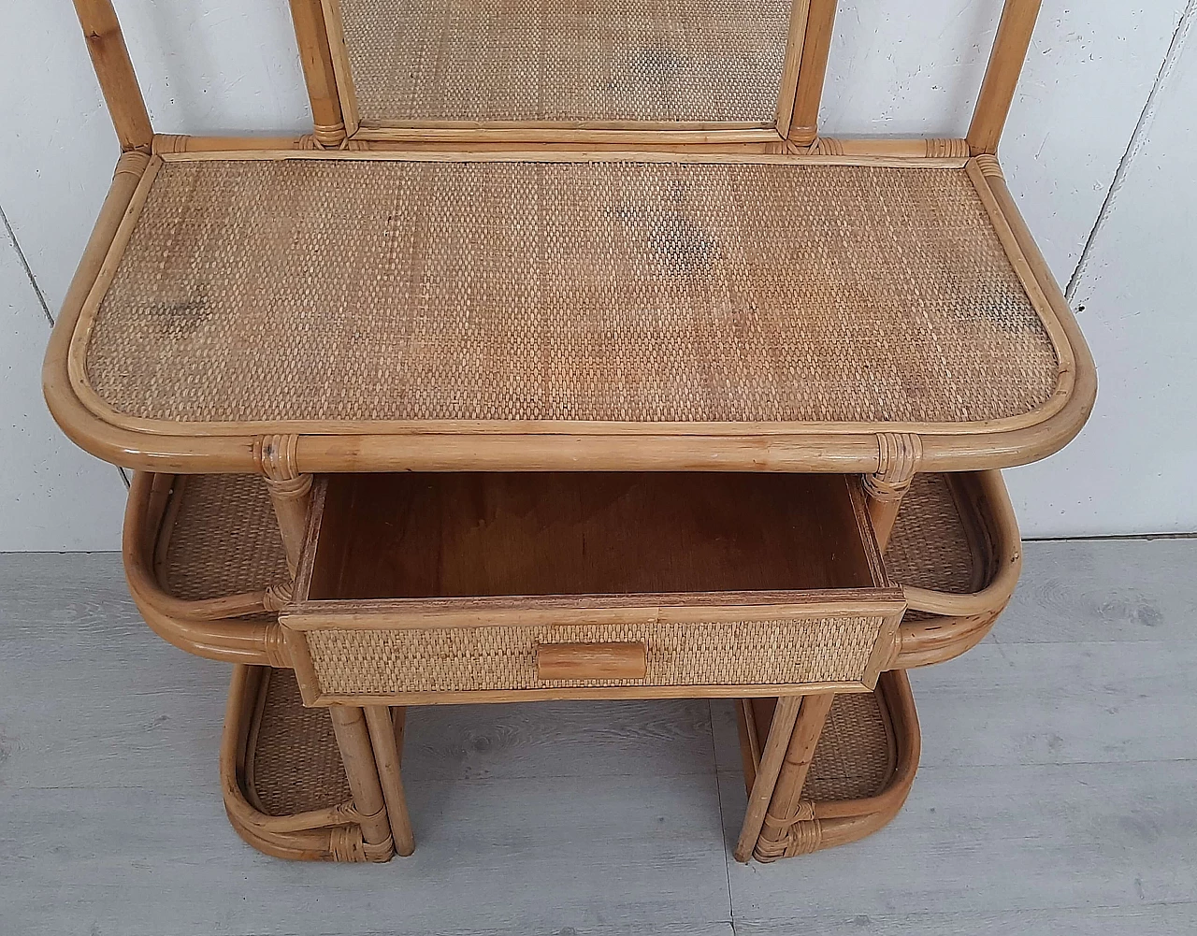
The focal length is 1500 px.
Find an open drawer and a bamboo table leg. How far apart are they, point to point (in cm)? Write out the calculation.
Open drawer: at (586, 588), depth ≈ 137.7 cm
Bamboo table leg: at (814, 709), depth ≈ 143.6 cm
Difference in the image plane ≈ 24.9 cm
Depth difference = 143.6 − 137.7 = 5.9 cm
Distance = √(difference in the image plane² + depth difference²) = √(24.9² + 5.9²) = 25.6 cm
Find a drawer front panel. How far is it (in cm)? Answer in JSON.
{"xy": [663, 654], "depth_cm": 126.4}
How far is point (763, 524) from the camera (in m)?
1.421
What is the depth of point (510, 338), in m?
1.280
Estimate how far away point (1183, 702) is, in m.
1.801
